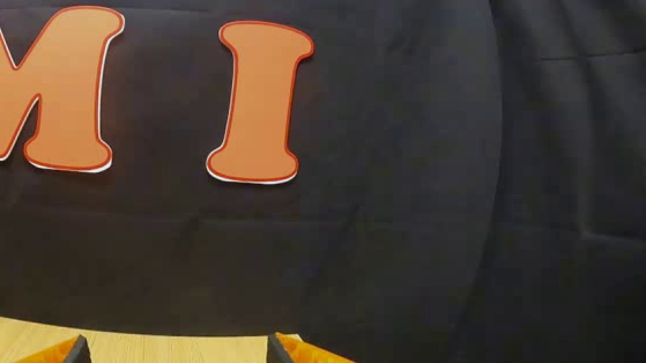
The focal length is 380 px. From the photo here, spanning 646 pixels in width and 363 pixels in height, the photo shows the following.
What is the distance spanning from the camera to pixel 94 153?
47.1 cm

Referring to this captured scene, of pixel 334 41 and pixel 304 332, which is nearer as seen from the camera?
pixel 334 41

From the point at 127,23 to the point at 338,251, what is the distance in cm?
56.9

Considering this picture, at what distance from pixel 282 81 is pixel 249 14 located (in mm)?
136

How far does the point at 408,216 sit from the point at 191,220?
1.316ft

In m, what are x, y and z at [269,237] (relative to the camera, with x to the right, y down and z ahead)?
(-0.088, 0.108, 0.620)

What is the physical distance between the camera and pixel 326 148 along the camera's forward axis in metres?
0.621

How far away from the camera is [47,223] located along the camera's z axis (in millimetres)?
463

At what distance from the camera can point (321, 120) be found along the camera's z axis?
1.996 feet

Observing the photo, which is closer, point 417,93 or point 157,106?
point 157,106

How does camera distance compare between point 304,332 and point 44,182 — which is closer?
point 44,182

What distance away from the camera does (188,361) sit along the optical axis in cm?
55.3

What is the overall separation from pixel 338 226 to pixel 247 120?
263 millimetres

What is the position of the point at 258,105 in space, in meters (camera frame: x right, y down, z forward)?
(-0.097, -0.134, 0.563)

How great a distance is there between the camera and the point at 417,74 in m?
0.657

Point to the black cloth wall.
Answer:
(171,236)

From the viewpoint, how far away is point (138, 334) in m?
0.587

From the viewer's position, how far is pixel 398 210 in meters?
0.690
